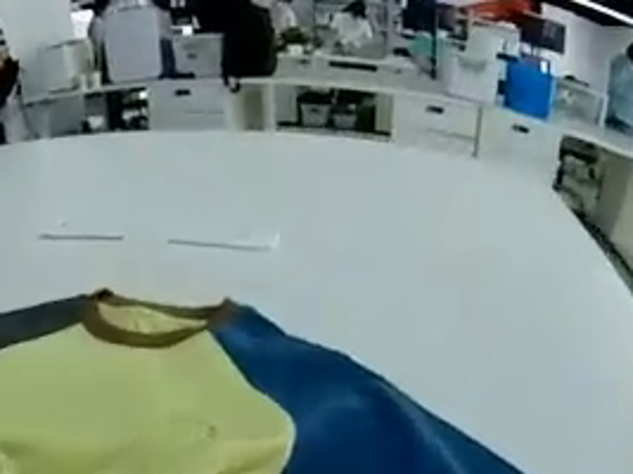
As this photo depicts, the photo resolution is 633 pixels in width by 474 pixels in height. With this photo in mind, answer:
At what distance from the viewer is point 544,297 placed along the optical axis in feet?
1.651

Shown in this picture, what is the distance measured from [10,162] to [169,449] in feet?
3.211

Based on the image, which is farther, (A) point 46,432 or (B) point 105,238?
(B) point 105,238

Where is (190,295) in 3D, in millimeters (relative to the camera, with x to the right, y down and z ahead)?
(-113, 52, 444)

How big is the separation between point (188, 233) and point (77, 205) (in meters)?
0.223

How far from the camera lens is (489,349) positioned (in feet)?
1.320

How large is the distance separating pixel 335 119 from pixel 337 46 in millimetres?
1096

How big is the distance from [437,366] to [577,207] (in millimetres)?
3618

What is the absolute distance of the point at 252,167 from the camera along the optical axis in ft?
2.738

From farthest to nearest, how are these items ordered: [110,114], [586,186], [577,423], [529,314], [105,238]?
[586,186], [110,114], [105,238], [529,314], [577,423]

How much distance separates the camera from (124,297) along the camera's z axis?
0.429 metres

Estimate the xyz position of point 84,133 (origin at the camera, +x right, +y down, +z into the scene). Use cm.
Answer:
(-136.7, -72.6, 288.9)

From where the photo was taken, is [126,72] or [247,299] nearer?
[247,299]

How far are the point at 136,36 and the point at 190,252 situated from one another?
2242 millimetres

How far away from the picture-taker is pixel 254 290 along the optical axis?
45.8cm

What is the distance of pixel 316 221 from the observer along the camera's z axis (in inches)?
24.51

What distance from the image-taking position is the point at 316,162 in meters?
0.874

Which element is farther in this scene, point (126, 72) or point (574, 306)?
point (126, 72)

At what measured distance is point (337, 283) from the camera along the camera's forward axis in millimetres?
481

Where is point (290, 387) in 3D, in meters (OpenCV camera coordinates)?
(-0.017, 0.102, 0.330)

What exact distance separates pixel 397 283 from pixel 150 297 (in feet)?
0.771

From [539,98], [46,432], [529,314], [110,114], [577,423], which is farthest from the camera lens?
[110,114]

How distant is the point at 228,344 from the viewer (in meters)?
0.368
